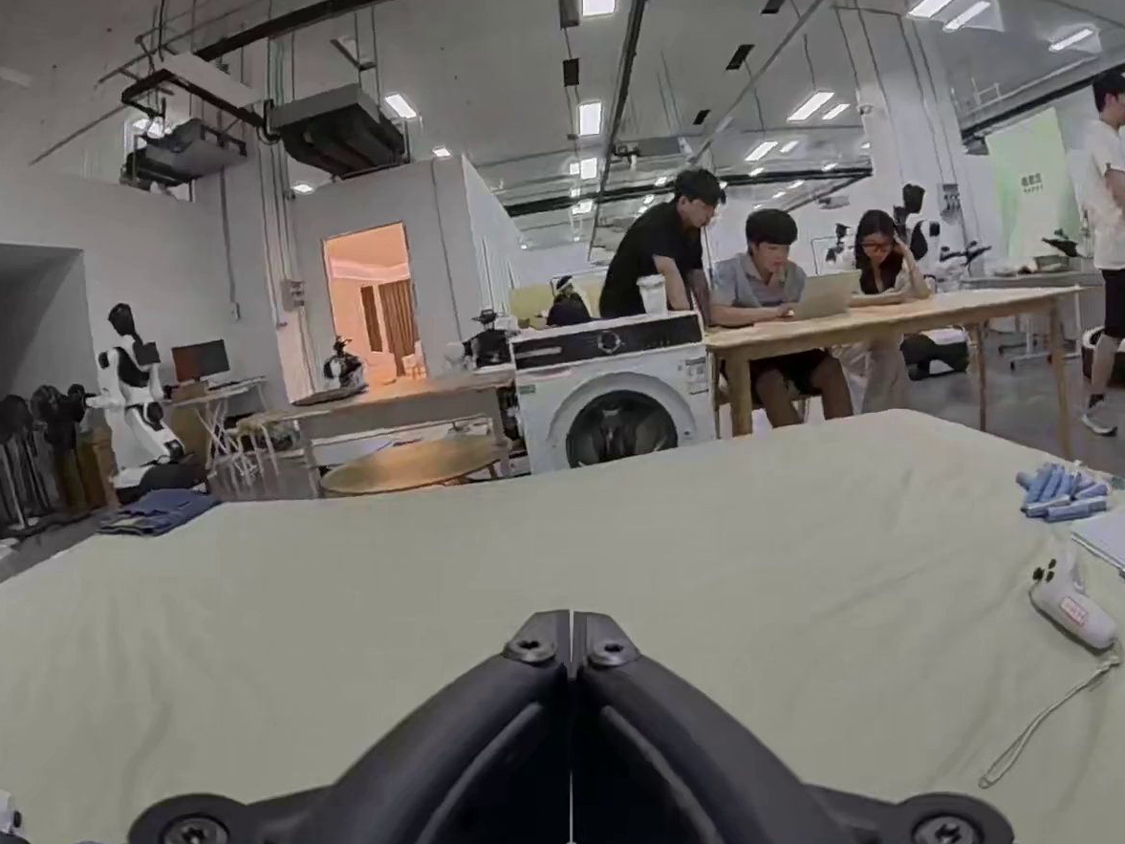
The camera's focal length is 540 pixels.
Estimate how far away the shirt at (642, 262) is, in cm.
246.2
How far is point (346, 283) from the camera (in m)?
6.754
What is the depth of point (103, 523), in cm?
97.8
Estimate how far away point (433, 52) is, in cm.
726.8
